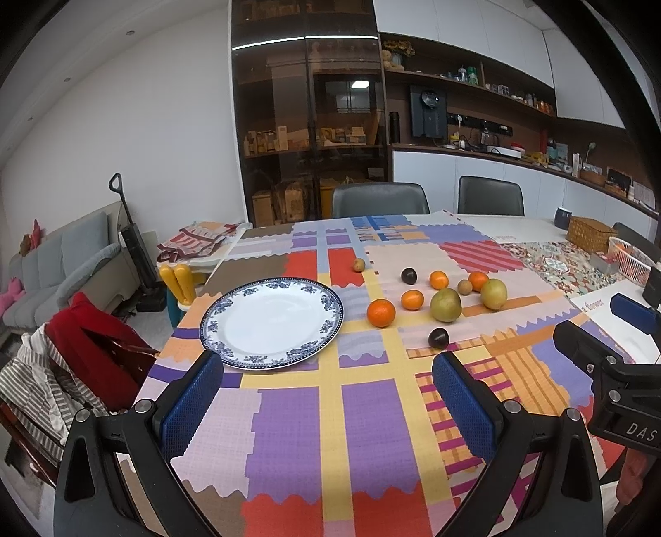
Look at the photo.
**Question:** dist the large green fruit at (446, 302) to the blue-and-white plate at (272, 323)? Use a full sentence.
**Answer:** The actual distance between the large green fruit at (446, 302) and the blue-and-white plate at (272, 323) is close to 251 mm.

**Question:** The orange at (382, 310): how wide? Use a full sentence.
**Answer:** The physical width of the orange at (382, 310) comes out to 40 mm.

